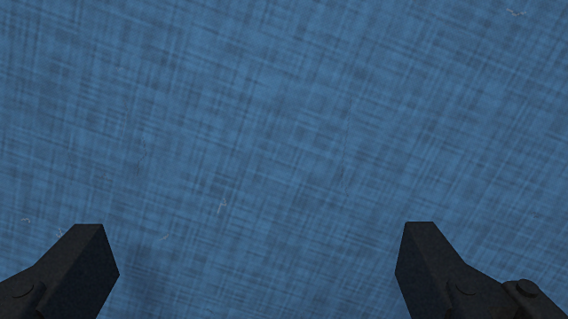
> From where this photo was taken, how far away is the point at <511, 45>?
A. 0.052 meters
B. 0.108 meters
B.
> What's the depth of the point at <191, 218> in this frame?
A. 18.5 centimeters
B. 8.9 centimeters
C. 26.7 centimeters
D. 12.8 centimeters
D.
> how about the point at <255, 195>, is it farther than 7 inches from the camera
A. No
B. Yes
A.
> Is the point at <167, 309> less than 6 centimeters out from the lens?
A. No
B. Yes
A.
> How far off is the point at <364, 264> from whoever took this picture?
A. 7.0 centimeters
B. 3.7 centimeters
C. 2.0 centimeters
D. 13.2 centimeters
D.
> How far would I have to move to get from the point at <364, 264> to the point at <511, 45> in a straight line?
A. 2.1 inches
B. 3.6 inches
B.
